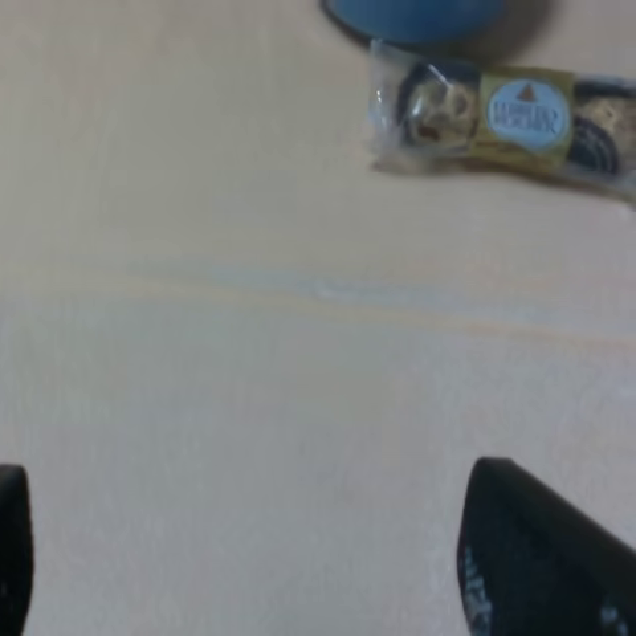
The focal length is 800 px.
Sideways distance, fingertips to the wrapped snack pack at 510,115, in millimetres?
107 to the right
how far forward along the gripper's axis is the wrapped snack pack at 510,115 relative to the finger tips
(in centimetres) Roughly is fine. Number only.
21
